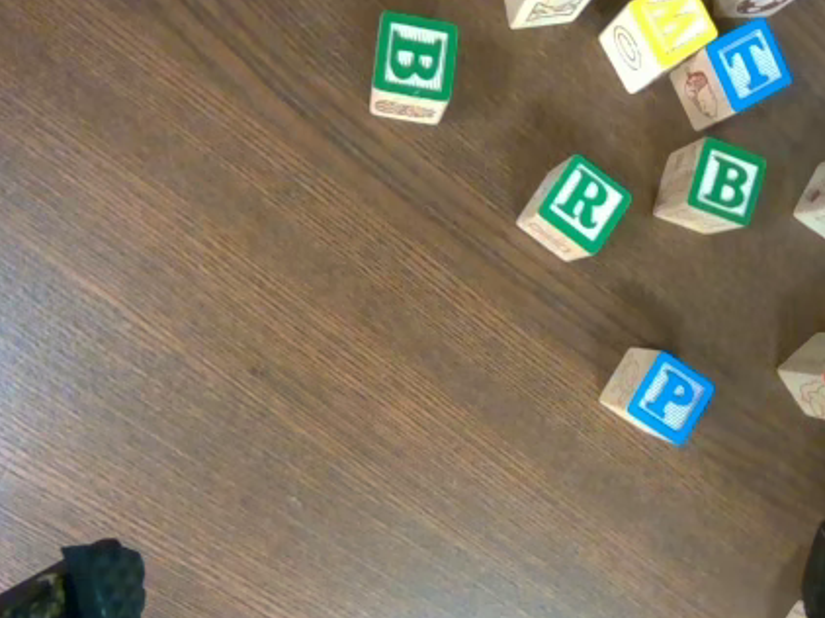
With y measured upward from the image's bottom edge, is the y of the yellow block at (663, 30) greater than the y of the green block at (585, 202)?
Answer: Yes
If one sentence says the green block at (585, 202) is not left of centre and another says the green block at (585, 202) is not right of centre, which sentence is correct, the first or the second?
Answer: The first
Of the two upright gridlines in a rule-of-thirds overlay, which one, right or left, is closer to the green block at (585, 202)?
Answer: Right
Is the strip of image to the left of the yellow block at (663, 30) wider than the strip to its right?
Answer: Yes
